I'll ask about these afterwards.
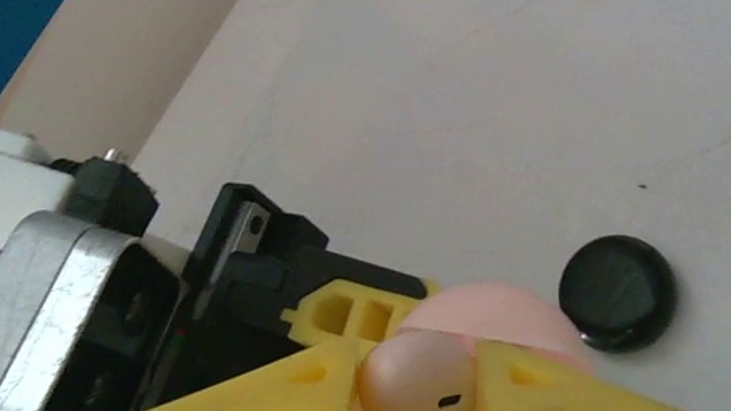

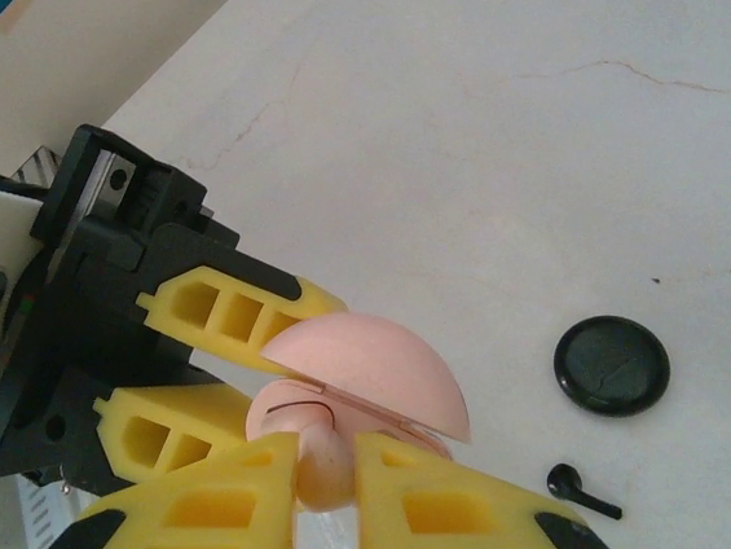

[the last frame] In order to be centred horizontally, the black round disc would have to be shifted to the left.
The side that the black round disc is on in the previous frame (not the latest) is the right.
